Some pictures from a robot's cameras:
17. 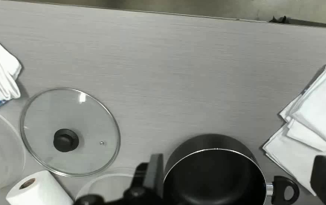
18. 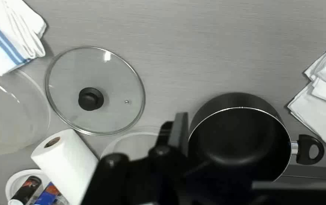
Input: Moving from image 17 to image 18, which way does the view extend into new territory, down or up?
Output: down
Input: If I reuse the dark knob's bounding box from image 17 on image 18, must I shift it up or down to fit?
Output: up
